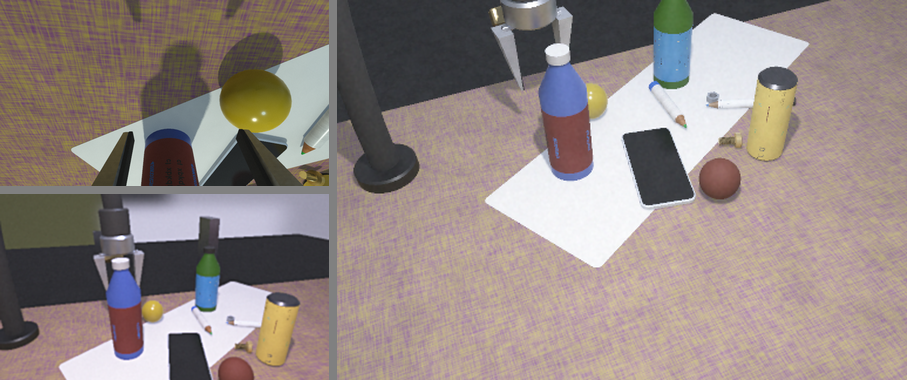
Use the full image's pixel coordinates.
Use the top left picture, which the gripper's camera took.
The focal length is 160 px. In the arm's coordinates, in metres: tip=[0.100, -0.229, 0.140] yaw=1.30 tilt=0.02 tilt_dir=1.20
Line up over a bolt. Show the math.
Bolt: at (313, 177)
Going straight down, the gripper lands at: (175, 73)
Offset right in the picture ≈ 0.219 m
Offset up in the picture ≈ -0.185 m
Picture right, in the arm's axes = (cos(yaw), sin(yaw)) = (cos(1.30), sin(1.30)) = (0.267, 0.964)
Picture up, in the arm's axes = (-sin(yaw), cos(yaw)) = (-0.964, 0.267)
Move = offset right × picture right + offset up × picture up = 0.219 × (0.267, 0.964) + (-0.185) × (-0.964, 0.267) = (0.237, 0.162) m
New position = tip + move = (0.100, -0.229) + (0.237, 0.162) = (0.337, -0.067) m
Distance to move = √(0.237² + 0.162²) = 0.287 m
Lined up before the move (within 0.02 m)? 0.287 ≥ 0.02, so no
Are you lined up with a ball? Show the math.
Ball: at (255, 100)
Going straight down, the gripper lands at: (175, 73)
Offset right in the picture ≈ 0.057 m
Offset up in the picture ≈ 0.000 m
Picture right, in the arm's axes = (cos(yaw), sin(yaw)) = (cos(1.30), sin(1.30)) = (0.267, 0.964)
Picture up, in the arm's axes = (-sin(yaw), cos(yaw)) = (-0.964, 0.267)
Move = offset right × picture right + offset up × picture up = 0.057 × (0.267, 0.964) + 0.000 × (-0.964, 0.267) = (0.015, 0.055) m
New position = tip + move = (0.100, -0.229) + (0.015, 0.055) = (0.115, -0.174) m
Distance to move = √(0.015² + 0.055²) = 0.057 m
Lined up (within 0.02 m)? 0.057 ≥ 0.02, so no
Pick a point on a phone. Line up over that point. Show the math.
Phone: at (236, 165)
Going straight down, the gripper lands at: (175, 73)
Offset right in the picture ≈ 0.094 m
Offset up in the picture ≈ -0.155 m
Picture right, in the arm's axes = (cos(yaw), sin(yaw)) = (cos(1.30), sin(1.30)) = (0.267, 0.964)
Picture up, in the arm's axes = (-sin(yaw), cos(yaw)) = (-0.964, 0.267)
Move = offset right × picture right + offset up × picture up = 0.094 × (0.267, 0.964) + (-0.155) × (-0.964, 0.267) = (0.175, 0.049) m
New position = tip + move = (0.100, -0.229) + (0.175, 0.049) = (0.275, -0.180) m
Distance to move = √(0.175² + 0.049²) = 0.182 m
Lined up before the move (within 0.02 m)? 0.182 ≥ 0.02, so no
